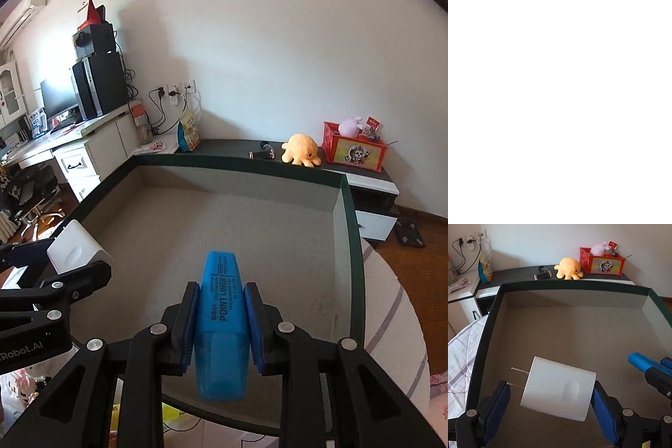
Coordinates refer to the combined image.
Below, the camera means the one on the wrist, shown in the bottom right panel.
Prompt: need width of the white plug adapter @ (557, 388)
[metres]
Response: That'd be about 0.048 metres.

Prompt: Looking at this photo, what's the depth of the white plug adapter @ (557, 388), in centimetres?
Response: Approximately 10.1 centimetres.

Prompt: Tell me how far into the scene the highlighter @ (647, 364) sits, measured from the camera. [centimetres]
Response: It's about 13.4 centimetres away.

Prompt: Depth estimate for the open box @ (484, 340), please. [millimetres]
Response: Close to 157 millimetres.

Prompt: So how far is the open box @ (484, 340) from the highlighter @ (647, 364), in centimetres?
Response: Around 18.4 centimetres, point to point.

